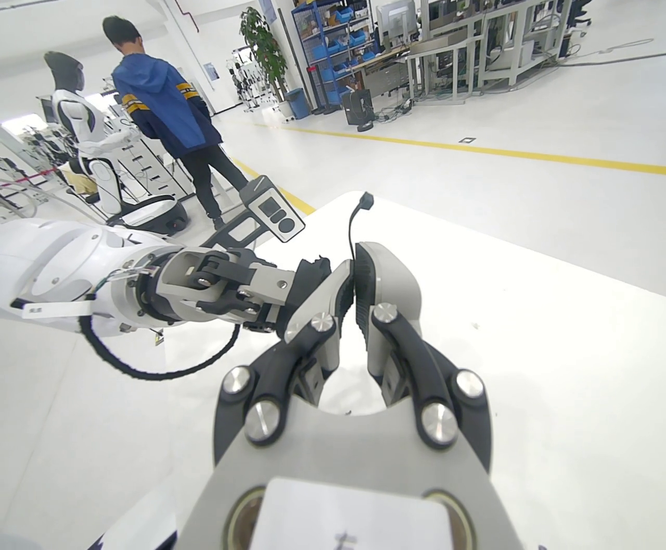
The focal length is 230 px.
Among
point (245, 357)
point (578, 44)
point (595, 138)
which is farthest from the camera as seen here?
point (578, 44)

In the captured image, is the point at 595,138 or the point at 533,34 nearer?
the point at 595,138

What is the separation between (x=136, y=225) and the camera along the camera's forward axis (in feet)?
7.692

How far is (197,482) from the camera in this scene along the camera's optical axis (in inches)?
10.98

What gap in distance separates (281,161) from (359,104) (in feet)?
4.787

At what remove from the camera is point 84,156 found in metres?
2.069

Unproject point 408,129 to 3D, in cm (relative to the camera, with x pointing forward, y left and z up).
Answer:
(303.7, -72.5, 168.3)

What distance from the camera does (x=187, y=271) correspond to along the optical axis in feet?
0.544

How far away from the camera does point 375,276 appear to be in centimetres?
10.2

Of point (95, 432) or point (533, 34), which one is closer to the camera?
point (95, 432)

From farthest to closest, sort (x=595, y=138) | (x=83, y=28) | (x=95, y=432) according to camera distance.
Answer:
(x=83, y=28) > (x=595, y=138) > (x=95, y=432)

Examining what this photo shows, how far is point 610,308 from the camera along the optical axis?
306mm

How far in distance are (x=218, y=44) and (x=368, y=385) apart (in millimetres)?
7834

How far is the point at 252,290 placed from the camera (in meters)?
0.150

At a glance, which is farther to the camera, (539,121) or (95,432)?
(539,121)

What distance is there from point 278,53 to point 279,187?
11.699ft

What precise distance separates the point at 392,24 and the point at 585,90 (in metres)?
2.599

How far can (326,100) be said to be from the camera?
4.652 metres

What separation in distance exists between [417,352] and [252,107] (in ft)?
24.799

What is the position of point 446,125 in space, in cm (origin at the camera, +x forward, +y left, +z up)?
(277.9, -112.0, 158.9)

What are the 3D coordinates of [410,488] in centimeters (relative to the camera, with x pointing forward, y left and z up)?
(4.9, -1.2, -4.9)

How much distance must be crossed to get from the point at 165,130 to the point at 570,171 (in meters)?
2.960

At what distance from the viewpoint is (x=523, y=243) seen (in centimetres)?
127.6
